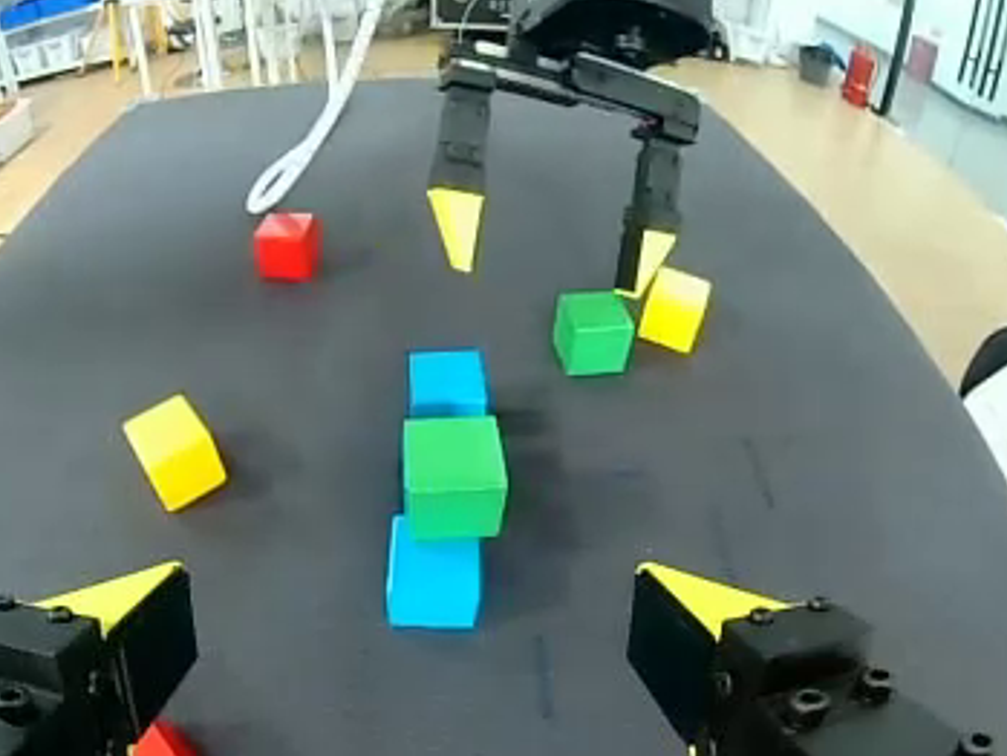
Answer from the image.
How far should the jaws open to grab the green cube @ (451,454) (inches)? 1.2 inches.
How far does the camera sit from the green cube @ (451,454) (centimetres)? 18.6 centimetres.
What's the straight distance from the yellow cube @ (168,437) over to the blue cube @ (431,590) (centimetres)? 12.0 centimetres.
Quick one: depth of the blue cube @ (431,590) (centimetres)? 18.5 centimetres.
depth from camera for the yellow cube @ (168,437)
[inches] 8.9 inches.
